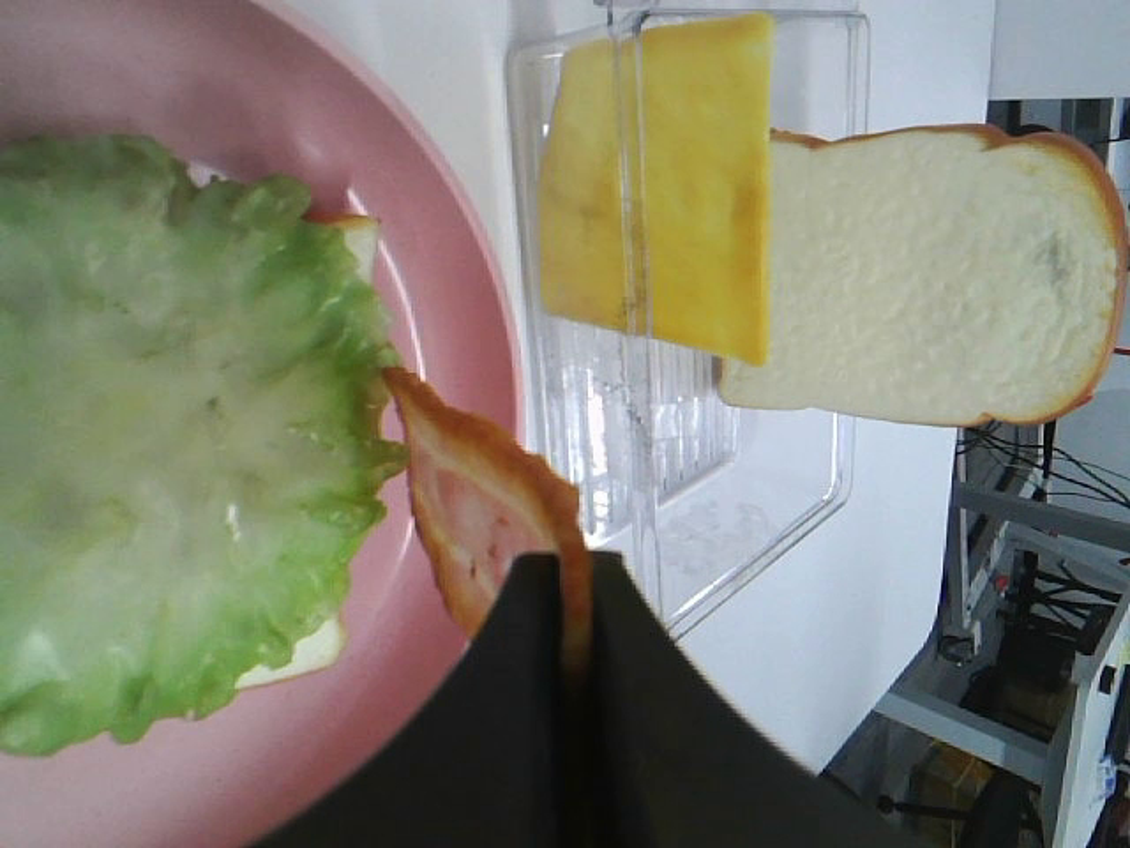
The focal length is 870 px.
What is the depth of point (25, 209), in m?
0.145
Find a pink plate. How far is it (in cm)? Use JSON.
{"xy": [233, 83], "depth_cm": 18.0}
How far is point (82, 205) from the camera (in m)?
0.151
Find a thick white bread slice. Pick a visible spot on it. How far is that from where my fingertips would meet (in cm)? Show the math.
Where the fingertips would meet: pixel (560, 613), depth ≈ 12.1 cm
Thick white bread slice: pixel (947, 260), depth ≈ 28.9 cm
Forward = object depth - fingertip depth = 28.9 - 12.1 = 16.8 cm
Right of the fingertips ≈ 12.7 cm
Down from the fingertips ≈ -7.3 cm
Total distance = √(forward² + right² + down²) = √(16.8² + 12.7² + (-7.3)²) = 22.3 cm
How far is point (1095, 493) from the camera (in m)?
3.333
